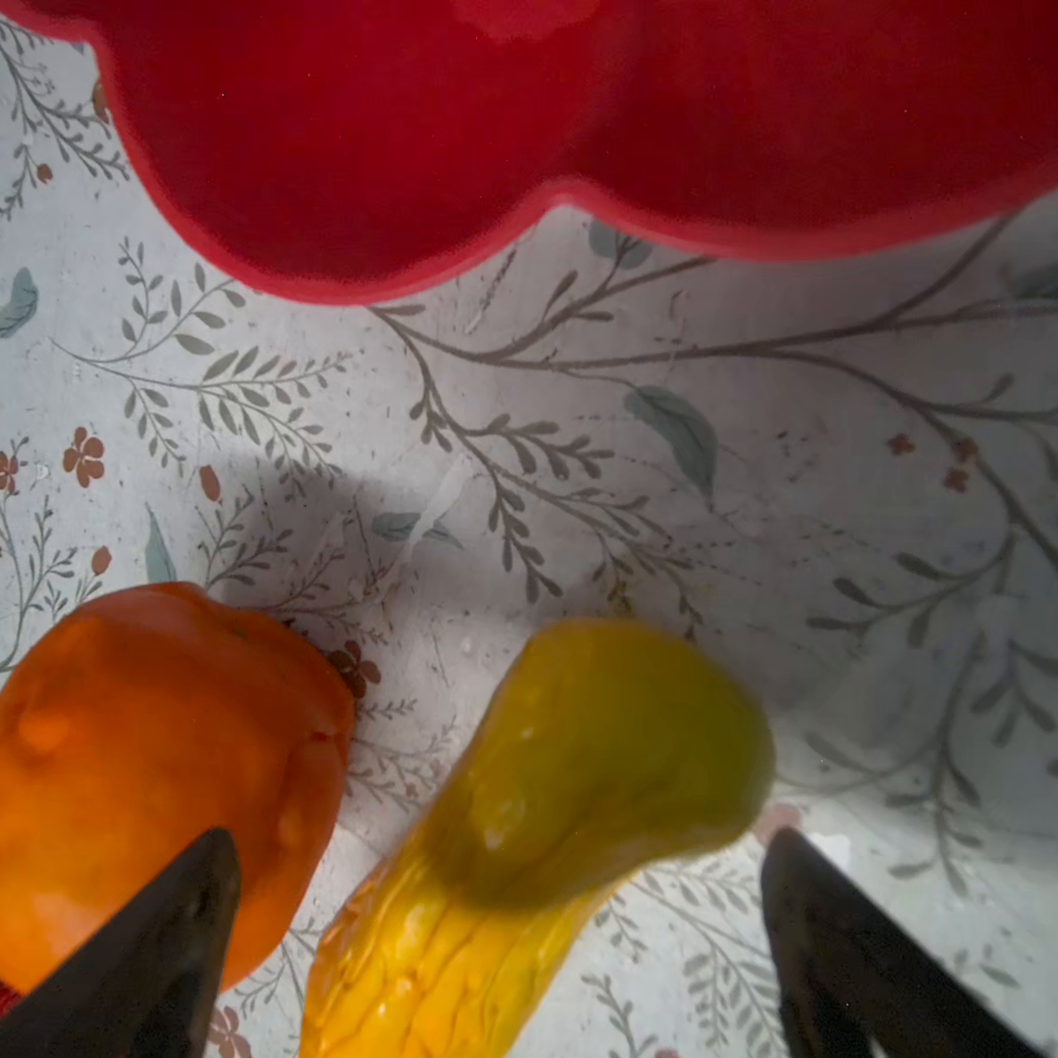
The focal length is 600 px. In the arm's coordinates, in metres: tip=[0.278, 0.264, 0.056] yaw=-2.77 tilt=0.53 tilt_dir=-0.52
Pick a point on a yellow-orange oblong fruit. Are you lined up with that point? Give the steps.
Yellow-orange oblong fruit: pixel (557, 789)
Where the gripper would land: (500, 856)
Error right in the picture ≈ 0.010 m
Error up in the picture ≈ 0.012 m
Picture right, in the arm's axes = (cos(yaw), sin(yaw)) = (cos(-2.77), sin(-2.77)) = (-0.932, -0.363)
Picture up, in the arm's axes = (-sin(yaw), cos(yaw)) = (0.363, -0.932)
Move = error right × picture right + error up × picture up = 0.010 × (-0.932, -0.363) + 0.012 × (0.363, -0.932) = (-0.005, -0.015) m
Target = tip + move = (0.278, 0.264) + (-0.005, -0.015) = (0.273, 0.249) m
Distance to move = √((-0.005)² + (-0.015)²) = 0.016 m
Lined up (within 0.02 m)? 0.016 < 0.02, so yes
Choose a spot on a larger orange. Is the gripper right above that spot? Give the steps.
Larger orange: pixel (141, 759)
Where the gripper would land: (500, 856)
Error right in the picture ≈ -0.059 m
Error up in the picture ≈ 0.012 m
Picture right, in the arm's axes = (cos(yaw), sin(yaw)) = (cos(-2.77), sin(-2.77)) = (-0.932, -0.363)
Picture up, in the arm's axes = (-sin(yaw), cos(yaw)) = (0.363, -0.932)
Move = error right × picture right + error up × picture up = -0.059 × (-0.932, -0.363) + 0.012 × (0.363, -0.932) = (0.059, 0.010) m
Target = tip + move = (0.278, 0.264) + (0.059, 0.010) = (0.337, 0.274) m
Distance to move = √(0.059² + 0.010²) = 0.060 m
Lined up (within 0.02 m)? 0.060 ≥ 0.02, so no
